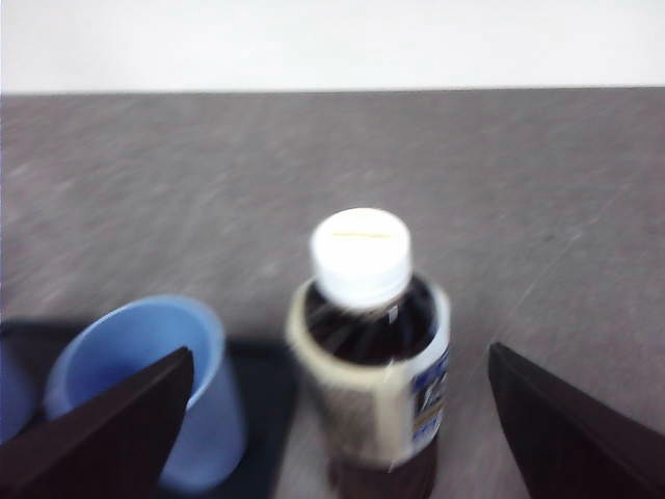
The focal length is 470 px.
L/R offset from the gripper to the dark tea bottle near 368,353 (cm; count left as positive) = -0.8
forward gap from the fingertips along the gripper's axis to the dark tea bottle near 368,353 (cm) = 2.7
